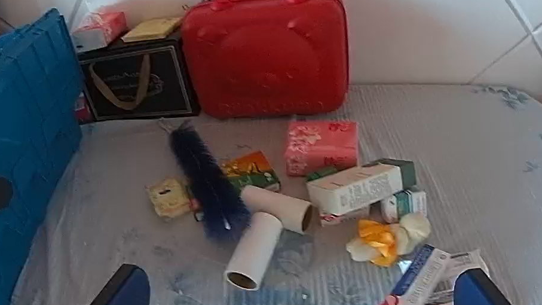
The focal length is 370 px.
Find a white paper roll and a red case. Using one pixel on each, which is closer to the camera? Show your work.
White paper roll: at (247, 267), depth ≈ 44.0 cm
Red case: at (270, 51), depth ≈ 61.0 cm
Comparison: 44.0 < 61.0
Closer: white paper roll
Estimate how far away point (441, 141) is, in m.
0.65
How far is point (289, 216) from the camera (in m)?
0.50
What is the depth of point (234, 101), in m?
0.69
